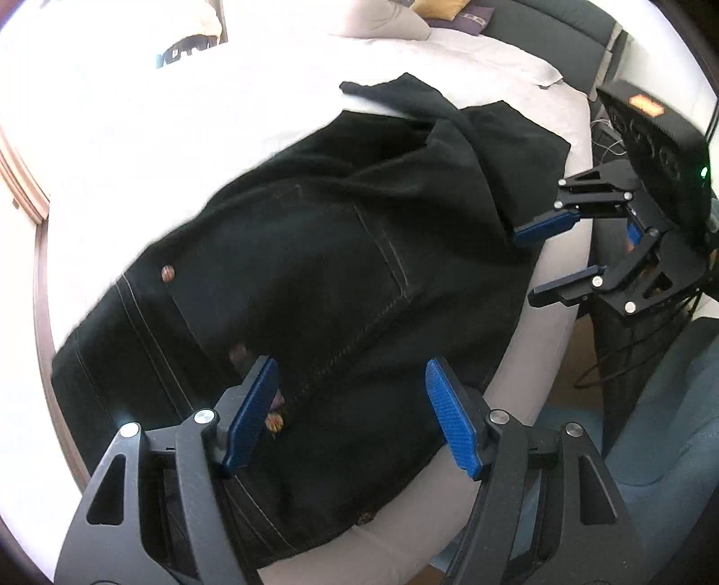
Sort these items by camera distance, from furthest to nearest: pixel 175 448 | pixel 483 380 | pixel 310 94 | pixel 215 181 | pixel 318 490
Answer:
pixel 310 94 → pixel 215 181 → pixel 483 380 → pixel 318 490 → pixel 175 448

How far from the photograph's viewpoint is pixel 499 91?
2.138 ft

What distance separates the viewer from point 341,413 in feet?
0.574

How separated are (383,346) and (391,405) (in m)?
0.044

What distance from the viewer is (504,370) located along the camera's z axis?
20.5cm

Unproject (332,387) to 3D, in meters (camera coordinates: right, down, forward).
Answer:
(-0.015, 0.064, 0.183)

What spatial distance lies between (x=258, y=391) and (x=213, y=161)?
392mm

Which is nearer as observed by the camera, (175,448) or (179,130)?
(175,448)

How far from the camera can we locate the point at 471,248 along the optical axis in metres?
0.250

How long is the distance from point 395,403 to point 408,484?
63mm

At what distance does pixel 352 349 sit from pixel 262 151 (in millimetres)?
329

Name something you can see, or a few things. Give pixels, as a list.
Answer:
- back pocket (292,273)
- pillow (383,26)
- pants (322,271)

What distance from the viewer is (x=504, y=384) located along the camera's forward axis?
19.9 cm

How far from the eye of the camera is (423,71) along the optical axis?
65.1 centimetres

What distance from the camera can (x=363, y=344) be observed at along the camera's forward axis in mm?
197

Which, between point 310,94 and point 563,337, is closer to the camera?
point 563,337

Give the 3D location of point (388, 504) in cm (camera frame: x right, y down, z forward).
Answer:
(2.4, 14.7, 15.3)

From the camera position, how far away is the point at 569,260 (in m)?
0.272
